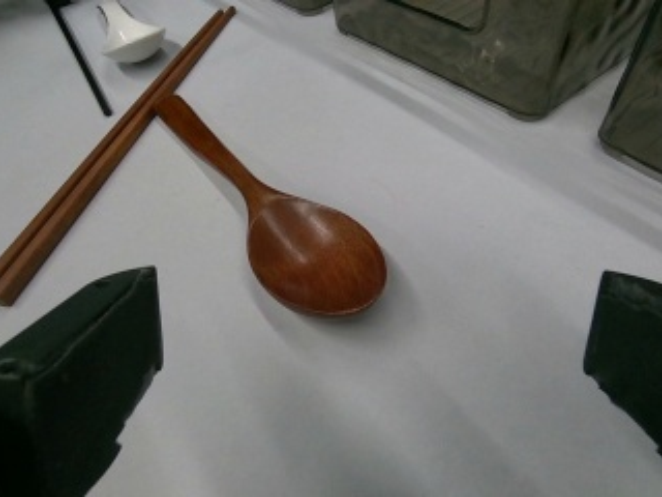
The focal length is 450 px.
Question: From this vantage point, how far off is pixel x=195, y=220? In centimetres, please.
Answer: It's about 19.4 centimetres away.

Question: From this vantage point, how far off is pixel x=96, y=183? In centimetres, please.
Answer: It's about 21.4 centimetres away.

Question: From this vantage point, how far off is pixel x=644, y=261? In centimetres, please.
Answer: It's about 15.4 centimetres away.

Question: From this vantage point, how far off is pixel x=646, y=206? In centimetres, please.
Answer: It's about 16.9 centimetres away.

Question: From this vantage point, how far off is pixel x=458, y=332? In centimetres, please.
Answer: It's about 14.7 centimetres away.

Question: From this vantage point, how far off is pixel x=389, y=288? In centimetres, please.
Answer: It's about 16.1 centimetres away.

